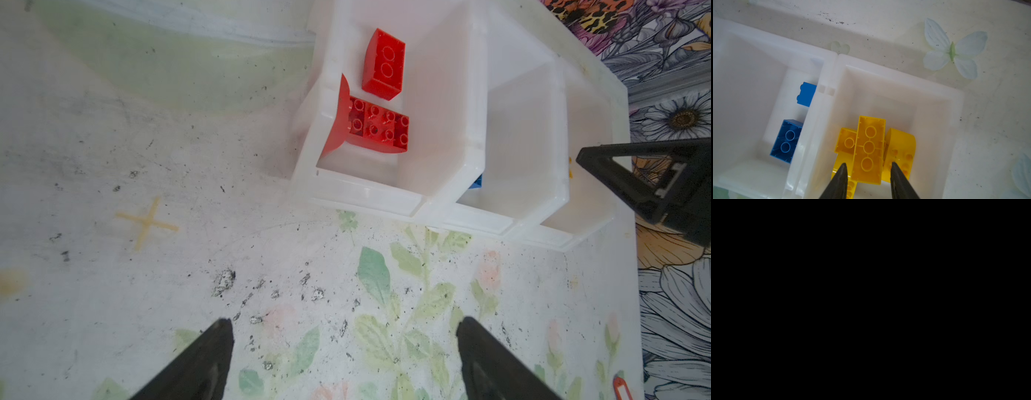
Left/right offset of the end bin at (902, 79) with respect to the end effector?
32 millimetres right
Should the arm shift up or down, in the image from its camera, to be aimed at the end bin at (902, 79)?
up
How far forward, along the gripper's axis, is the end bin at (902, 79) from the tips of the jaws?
39 millimetres
